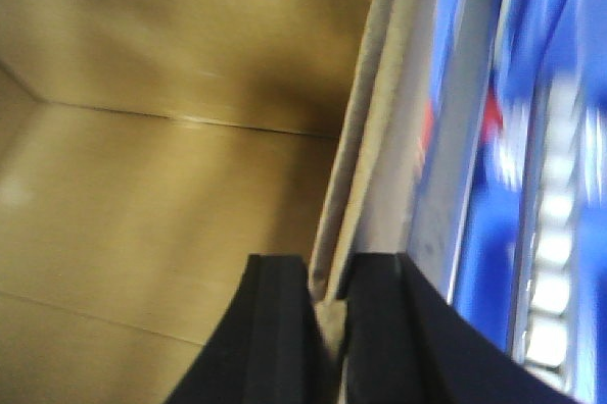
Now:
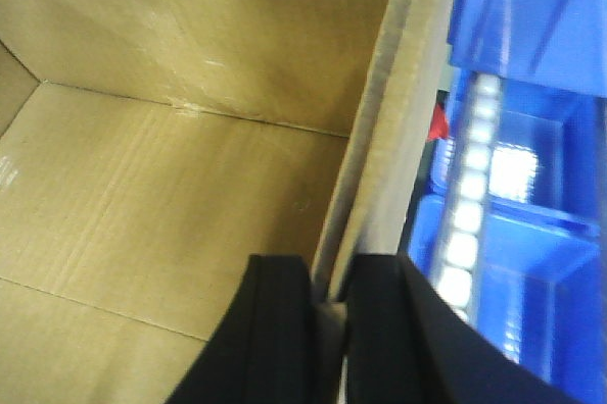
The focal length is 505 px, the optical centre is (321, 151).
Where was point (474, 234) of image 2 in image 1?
[569, 218]
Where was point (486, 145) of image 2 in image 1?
[572, 116]
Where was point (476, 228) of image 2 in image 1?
[571, 211]
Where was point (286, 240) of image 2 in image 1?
hidden
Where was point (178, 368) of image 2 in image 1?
hidden
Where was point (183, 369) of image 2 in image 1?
hidden
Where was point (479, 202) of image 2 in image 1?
[571, 181]
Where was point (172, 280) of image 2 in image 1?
hidden
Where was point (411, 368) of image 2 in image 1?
on the gripper
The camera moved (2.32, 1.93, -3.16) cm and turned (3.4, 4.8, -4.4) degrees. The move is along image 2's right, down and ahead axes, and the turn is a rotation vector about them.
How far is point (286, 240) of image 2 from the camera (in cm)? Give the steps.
In image 1: hidden, so can't triangulate
Depth ≈ 32.2 cm
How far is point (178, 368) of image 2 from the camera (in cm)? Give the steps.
In image 1: hidden, so can't triangulate
Depth ≈ 29.7 cm
